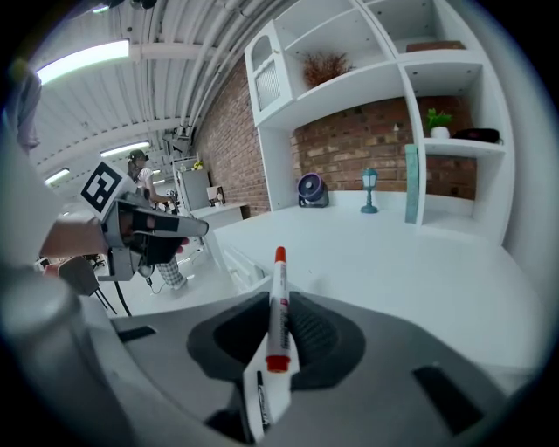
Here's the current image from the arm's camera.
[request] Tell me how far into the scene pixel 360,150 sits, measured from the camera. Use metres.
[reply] 0.578
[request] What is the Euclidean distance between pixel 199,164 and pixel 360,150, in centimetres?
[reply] 269.8
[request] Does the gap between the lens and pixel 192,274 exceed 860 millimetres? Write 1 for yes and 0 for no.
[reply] 1
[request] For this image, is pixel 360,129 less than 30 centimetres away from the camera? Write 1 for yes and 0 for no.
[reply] 0
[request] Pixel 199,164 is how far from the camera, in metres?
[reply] 2.203
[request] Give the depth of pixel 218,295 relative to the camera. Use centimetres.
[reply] 118.5
